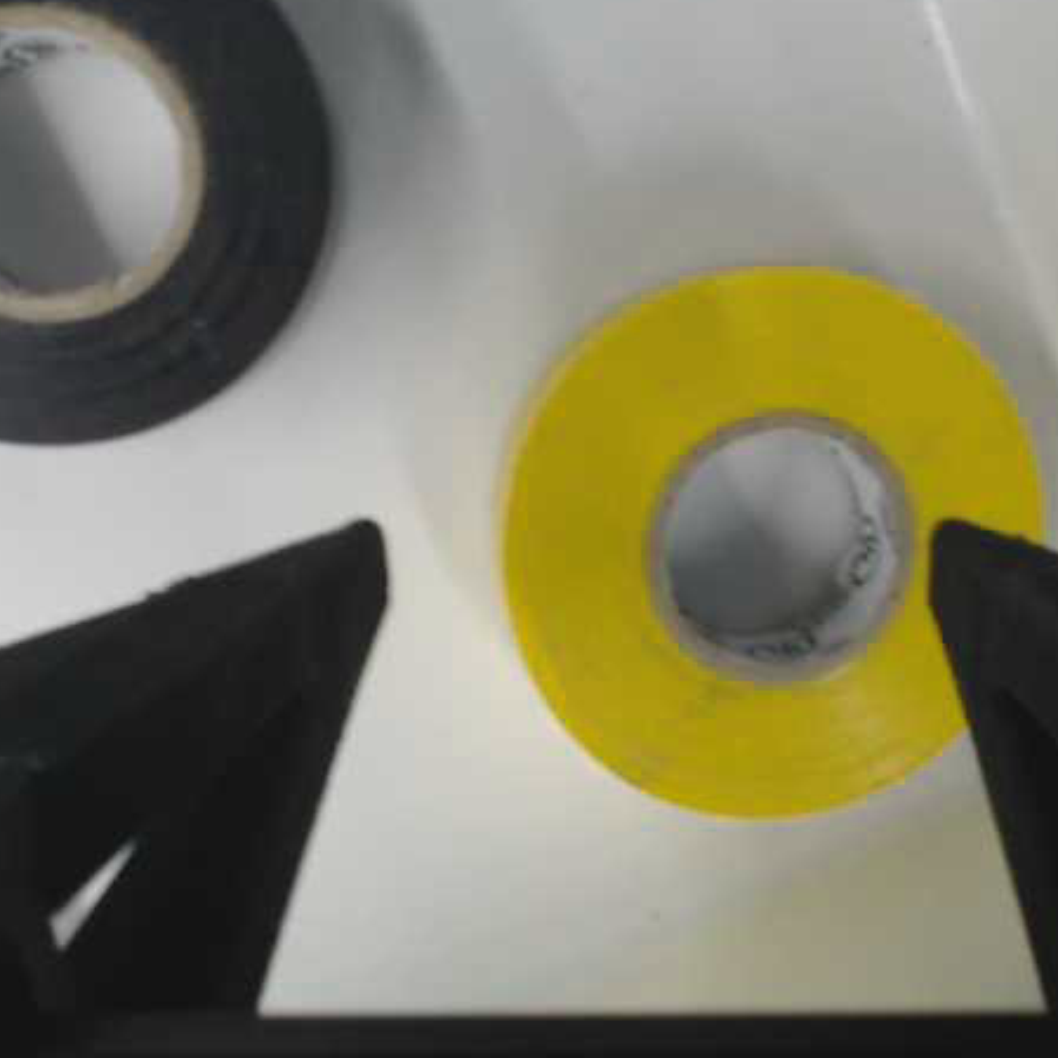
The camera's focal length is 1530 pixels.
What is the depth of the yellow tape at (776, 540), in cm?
20.4
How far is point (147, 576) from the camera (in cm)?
20.9
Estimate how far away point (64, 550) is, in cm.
20.7
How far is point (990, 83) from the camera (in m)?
0.217
